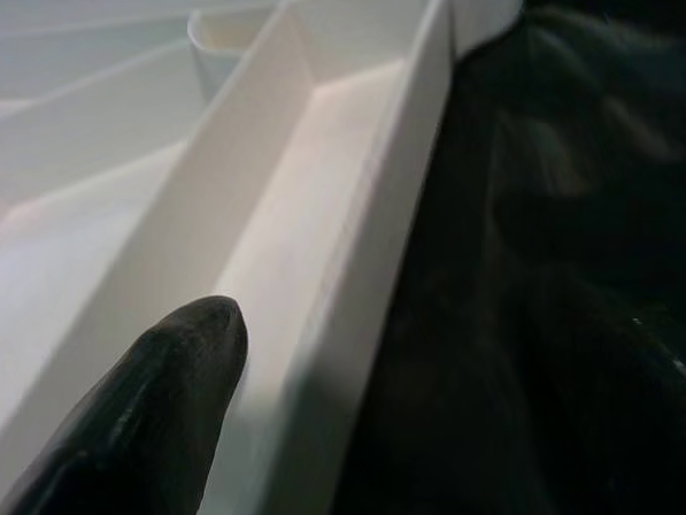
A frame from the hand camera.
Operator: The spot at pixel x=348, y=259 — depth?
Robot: Close to 9.8 centimetres.
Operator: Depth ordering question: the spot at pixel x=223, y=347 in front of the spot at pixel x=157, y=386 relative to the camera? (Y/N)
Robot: N
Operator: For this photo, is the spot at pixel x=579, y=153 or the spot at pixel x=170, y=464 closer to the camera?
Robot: Pretty sure it's the spot at pixel x=170, y=464.
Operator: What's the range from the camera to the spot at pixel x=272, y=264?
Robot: The spot at pixel x=272, y=264 sits about 14.7 centimetres away.
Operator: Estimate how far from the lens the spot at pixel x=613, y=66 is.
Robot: The spot at pixel x=613, y=66 sits about 15.4 centimetres away.
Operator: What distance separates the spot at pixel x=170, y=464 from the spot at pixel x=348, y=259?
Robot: Best guess: 5.1 centimetres.
